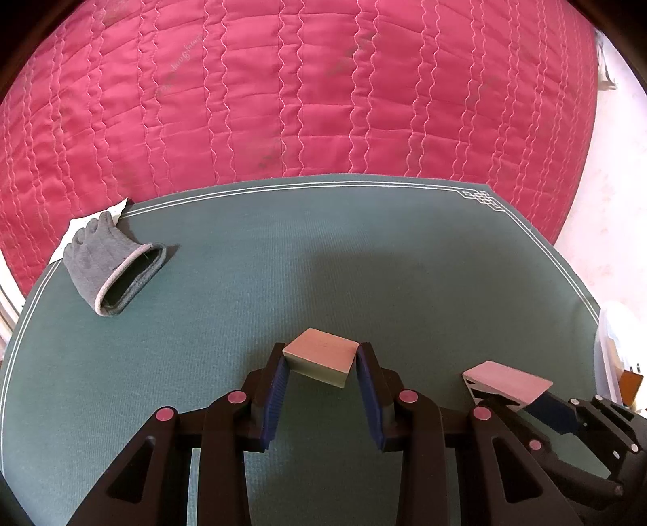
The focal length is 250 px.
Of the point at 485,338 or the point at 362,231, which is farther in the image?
the point at 362,231

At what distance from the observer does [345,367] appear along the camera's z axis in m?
0.100

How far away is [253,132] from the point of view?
0.919 ft

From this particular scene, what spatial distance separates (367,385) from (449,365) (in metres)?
0.090

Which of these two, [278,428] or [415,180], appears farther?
[415,180]

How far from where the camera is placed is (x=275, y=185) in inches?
12.16

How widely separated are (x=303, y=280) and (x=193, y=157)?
254 mm

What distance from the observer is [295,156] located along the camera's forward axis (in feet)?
1.038

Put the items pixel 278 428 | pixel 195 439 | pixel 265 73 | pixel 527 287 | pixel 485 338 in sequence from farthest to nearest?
1. pixel 265 73
2. pixel 527 287
3. pixel 485 338
4. pixel 278 428
5. pixel 195 439

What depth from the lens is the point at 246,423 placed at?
6.6 centimetres

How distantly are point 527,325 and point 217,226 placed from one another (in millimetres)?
315

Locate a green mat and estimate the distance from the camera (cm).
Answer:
[364,251], 21.8 cm

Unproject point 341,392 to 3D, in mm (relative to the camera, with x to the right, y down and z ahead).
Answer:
(10, 61, 131)

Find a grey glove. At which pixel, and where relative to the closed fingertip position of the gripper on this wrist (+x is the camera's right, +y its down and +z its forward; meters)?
[111,263], offset (-0.200, -0.054, 0.042)

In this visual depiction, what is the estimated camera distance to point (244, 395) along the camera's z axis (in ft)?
0.241

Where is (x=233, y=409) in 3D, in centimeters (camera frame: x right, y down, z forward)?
(-2.8, 3.9, 6.7)

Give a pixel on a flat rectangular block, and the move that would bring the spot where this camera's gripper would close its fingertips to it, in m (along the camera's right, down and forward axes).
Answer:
(320, 356), offset (-0.001, -0.003, -0.026)

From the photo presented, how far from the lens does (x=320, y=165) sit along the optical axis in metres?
0.333

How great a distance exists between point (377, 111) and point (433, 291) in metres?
0.271

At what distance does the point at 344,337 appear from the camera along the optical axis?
0.157m

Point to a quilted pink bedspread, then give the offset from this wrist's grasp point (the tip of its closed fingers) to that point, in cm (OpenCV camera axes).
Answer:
[303,89], offset (-2.6, -28.9, 12.4)
